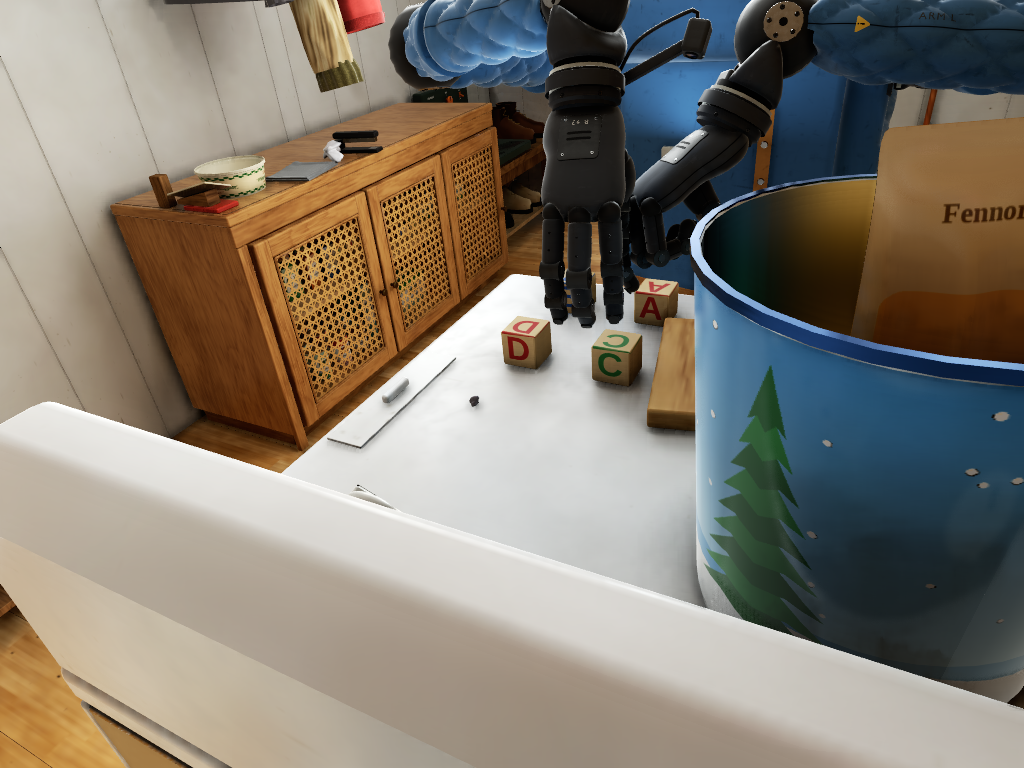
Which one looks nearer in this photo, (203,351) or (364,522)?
(364,522)

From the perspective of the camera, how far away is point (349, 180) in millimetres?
2084

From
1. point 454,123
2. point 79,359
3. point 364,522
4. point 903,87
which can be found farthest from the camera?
point 454,123

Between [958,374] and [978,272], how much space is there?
10.0cm

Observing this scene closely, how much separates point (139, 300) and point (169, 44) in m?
0.76

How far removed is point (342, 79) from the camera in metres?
1.90

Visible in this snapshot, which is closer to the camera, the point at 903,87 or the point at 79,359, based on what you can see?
the point at 903,87

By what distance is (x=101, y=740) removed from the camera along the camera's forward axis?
1346 millimetres

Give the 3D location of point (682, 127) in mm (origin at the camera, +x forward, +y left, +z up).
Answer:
(935, -238, 358)

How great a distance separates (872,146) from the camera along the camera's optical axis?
88.1 centimetres

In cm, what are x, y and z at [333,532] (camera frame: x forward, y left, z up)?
(27.5, 7.3, -6.1)

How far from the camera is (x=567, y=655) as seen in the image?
8.62 inches

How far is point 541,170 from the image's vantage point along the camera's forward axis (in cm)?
372.0

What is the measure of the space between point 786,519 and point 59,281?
2070 mm

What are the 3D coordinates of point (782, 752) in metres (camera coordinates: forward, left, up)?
(0.189, -0.076, -0.104)

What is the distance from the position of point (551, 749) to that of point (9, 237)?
203.5 centimetres

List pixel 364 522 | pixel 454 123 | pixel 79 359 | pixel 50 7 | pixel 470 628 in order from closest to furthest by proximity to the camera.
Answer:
pixel 470 628 → pixel 364 522 → pixel 50 7 → pixel 79 359 → pixel 454 123

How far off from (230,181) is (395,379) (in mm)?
1391

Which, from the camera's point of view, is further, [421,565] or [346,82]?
[346,82]

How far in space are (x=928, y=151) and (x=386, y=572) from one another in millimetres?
287

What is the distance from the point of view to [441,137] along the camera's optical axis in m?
2.48

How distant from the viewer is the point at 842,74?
0.57m

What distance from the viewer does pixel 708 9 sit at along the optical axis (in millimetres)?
858
